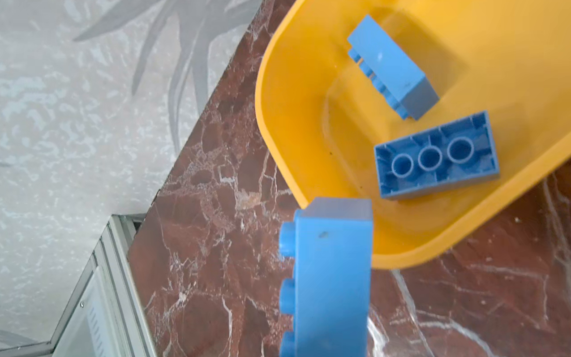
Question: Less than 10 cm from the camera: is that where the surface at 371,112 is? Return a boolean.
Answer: false

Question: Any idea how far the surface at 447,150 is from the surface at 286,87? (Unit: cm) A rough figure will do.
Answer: 12

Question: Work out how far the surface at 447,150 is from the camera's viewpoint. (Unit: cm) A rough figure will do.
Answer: 16

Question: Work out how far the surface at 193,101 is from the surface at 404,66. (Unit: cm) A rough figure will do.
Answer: 34

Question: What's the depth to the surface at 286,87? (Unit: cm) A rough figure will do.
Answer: 22

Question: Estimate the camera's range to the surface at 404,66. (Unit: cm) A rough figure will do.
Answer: 18

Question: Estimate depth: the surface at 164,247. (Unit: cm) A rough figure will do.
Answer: 38

